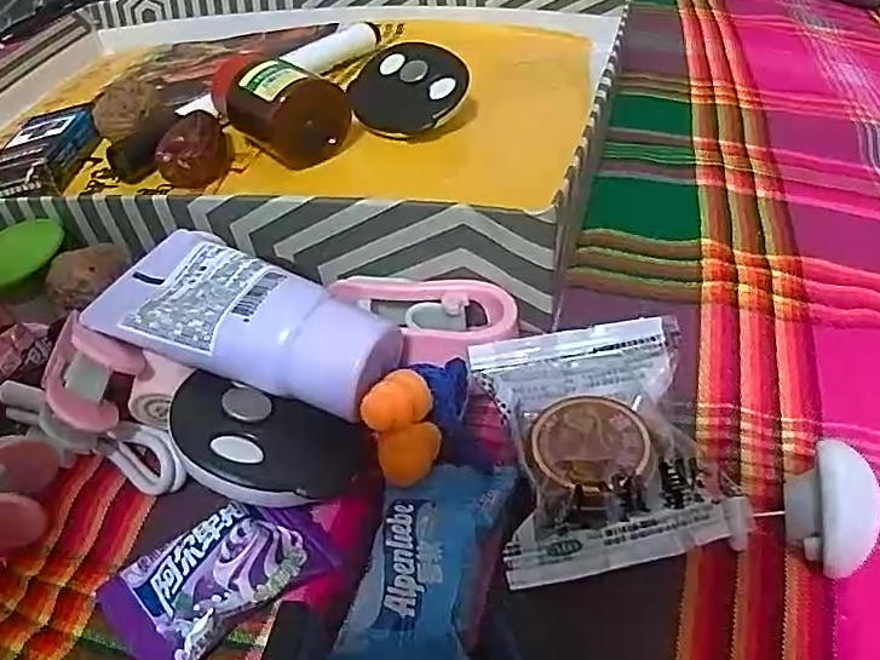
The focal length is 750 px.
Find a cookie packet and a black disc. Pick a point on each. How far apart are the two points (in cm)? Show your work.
Cookie packet: at (590, 451), depth ≈ 13.9 cm
Black disc: at (263, 438), depth ≈ 14.2 cm
Difference in the image plane ≈ 6.3 cm
Depth difference = 14.2 - 13.9 = 0.3 cm
Distance = sqrt(difference in the image plane^2 + depth difference^2) = sqrt(6.3^2 + 0.3^2) = 6.3 cm
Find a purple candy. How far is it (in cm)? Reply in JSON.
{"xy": [214, 572], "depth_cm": 13.4}
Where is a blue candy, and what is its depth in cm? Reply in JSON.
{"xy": [420, 584], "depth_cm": 12.8}
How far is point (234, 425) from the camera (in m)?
0.143
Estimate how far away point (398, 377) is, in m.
0.143
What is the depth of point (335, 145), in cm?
23.9
